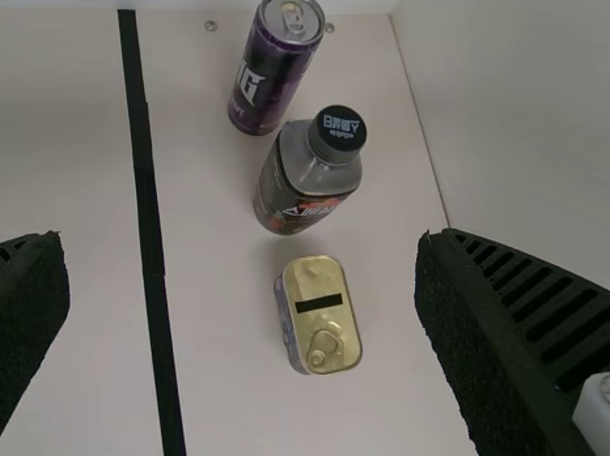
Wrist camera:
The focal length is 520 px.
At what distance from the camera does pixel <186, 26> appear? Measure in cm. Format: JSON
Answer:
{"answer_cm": 54.7}
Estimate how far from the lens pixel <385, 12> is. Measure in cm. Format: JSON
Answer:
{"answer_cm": 62.9}
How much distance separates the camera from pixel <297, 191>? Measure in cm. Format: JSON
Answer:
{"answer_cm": 39.5}
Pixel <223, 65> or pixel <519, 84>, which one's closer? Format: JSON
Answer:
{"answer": "pixel <519, 84>"}
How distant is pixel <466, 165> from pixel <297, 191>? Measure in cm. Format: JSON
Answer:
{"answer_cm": 22.1}
